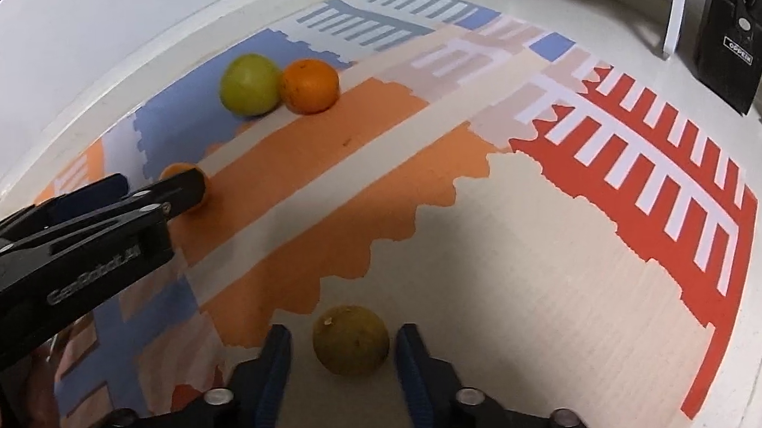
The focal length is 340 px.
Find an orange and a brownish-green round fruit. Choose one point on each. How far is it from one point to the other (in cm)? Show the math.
Orange: at (309, 83), depth ≈ 19.9 cm
Brownish-green round fruit: at (351, 341), depth ≈ 11.1 cm
Difference in the image plane ≈ 13.9 cm
Depth difference = 19.9 − 11.1 = 8.8 cm
Total distance = √(difference in the image plane² + depth difference²) = √(13.9² + 8.8²) = 16.5 cm
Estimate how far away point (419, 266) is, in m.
0.143
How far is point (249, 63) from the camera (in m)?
0.204
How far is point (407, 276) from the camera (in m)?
0.142
